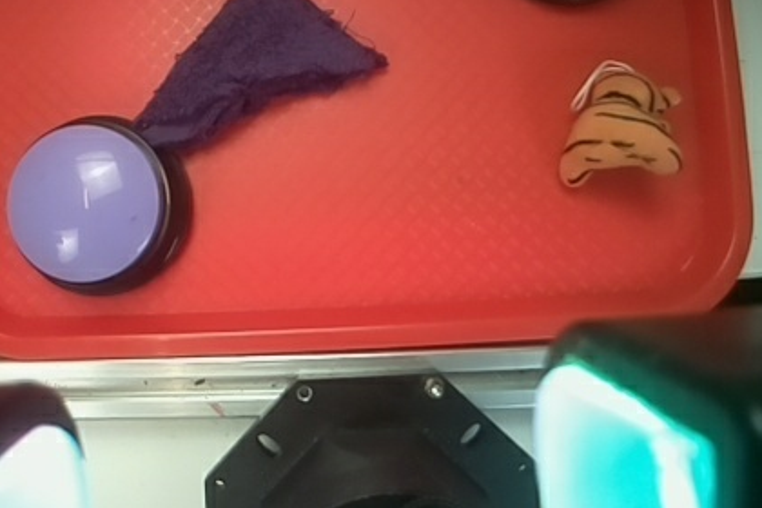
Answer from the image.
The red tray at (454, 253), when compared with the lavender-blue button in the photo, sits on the right.
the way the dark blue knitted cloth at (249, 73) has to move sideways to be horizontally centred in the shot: right.
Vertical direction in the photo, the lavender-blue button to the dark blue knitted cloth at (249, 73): up.
